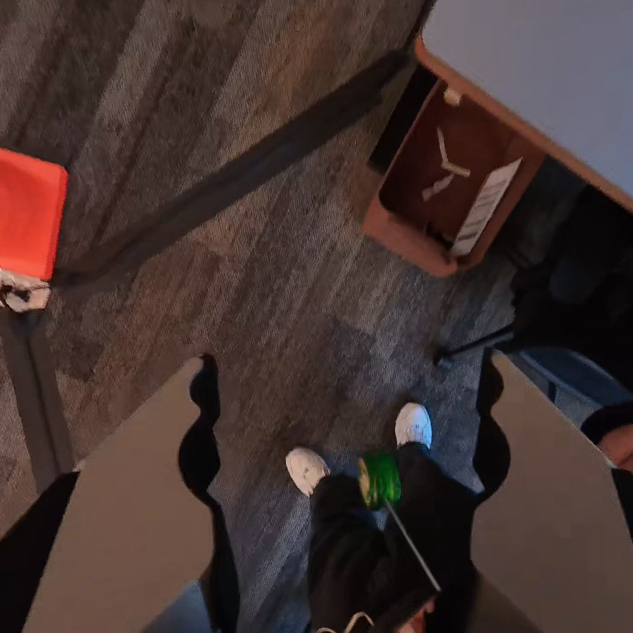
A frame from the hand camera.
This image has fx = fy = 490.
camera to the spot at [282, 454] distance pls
Approximately 148 cm.

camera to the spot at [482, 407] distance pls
Approximately 12 cm.

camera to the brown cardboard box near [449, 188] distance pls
Approximately 151 cm.

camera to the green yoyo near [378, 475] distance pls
Approximately 60 cm.

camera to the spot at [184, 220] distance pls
Approximately 146 cm.

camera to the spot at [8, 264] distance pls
Approximately 137 cm.

